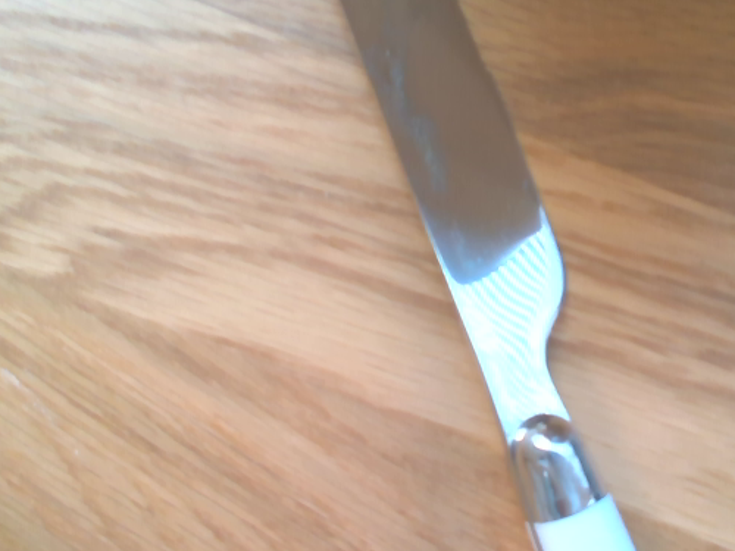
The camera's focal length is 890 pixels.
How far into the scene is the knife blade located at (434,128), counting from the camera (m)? 0.125m
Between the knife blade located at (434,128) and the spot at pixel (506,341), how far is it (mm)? 32mm
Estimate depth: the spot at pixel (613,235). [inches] 4.9in
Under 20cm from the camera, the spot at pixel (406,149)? yes
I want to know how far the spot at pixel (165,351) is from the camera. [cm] 12.9cm
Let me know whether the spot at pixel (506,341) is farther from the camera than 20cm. no
